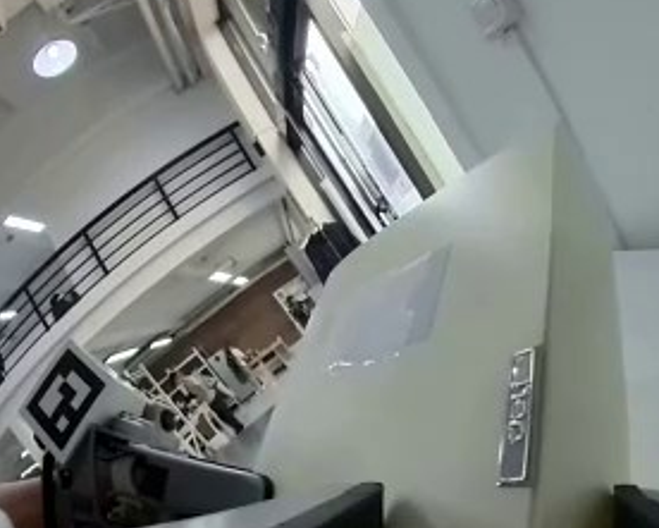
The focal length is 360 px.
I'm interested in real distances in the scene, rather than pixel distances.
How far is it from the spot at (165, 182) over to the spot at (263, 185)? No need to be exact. Approximately 1.4 m
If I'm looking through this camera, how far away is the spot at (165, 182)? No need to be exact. Approximately 5.3 m
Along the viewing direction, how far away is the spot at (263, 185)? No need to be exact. Approximately 5.2 m
